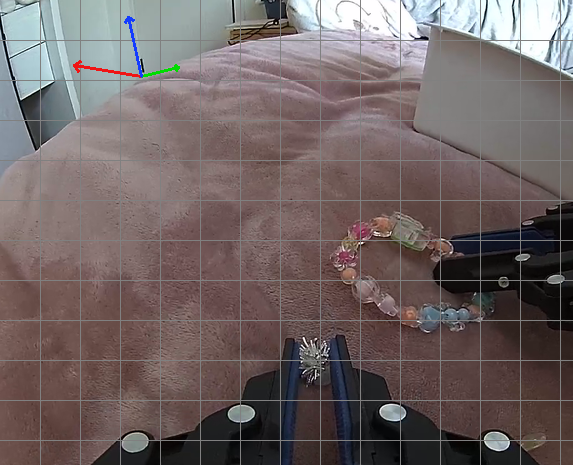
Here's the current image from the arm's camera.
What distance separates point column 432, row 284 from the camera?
Approx. 14.2 centimetres.
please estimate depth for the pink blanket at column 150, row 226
Approx. 16.3 centimetres.
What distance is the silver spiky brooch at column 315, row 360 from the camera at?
Approx. 11.5 centimetres.
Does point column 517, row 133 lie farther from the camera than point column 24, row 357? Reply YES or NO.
YES.
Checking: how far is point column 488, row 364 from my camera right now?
Approx. 11.1 centimetres.
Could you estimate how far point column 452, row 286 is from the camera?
Approx. 13.9 centimetres.
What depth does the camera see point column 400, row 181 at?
Approx. 19.9 centimetres.
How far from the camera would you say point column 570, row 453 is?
Approx. 7.5 centimetres.
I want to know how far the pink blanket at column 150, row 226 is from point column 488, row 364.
Approx. 16.7 centimetres.
